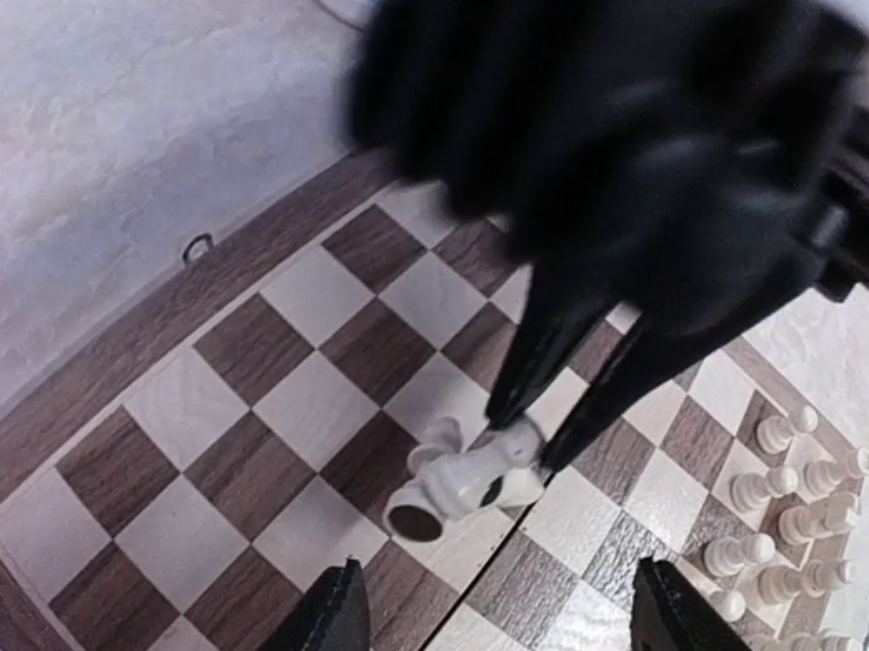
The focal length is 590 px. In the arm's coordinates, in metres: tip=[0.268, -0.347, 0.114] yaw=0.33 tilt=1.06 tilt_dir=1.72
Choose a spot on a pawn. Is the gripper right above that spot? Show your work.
Pawn: at (776, 432)
Spot straight below the gripper: (415, 611)
Error right in the picture ≈ 0.152 m
Error up in the picture ≈ 0.067 m
Picture right, in the arm's axes = (cos(yaw), sin(yaw)) = (cos(0.33), sin(0.33)) = (0.946, 0.324)
Picture up, in the arm's axes = (-sin(yaw), cos(yaw)) = (-0.324, 0.946)
Move = error right * picture right + error up * picture up = 0.152 * (0.946, 0.324) + 0.067 * (-0.324, 0.946) = (0.122, 0.113) m
Goal = tip + move = (0.268, -0.347) + (0.122, 0.113) = (0.390, -0.234) m
Length of the move = sqrt(0.122^2 + 0.113^2) = 0.166 m
Lined up (within 0.02 m)? 0.166 >= 0.02, so no
